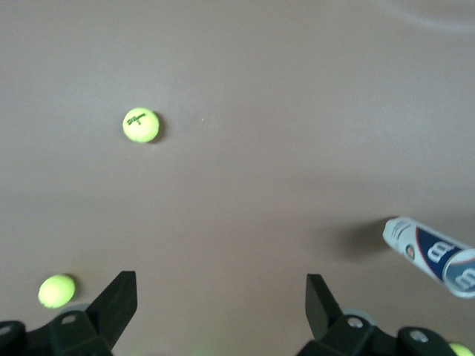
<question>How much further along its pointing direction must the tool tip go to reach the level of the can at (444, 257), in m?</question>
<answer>0.280</answer>
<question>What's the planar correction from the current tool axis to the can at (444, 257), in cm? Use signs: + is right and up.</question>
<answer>(33.3, -8.4)</answer>
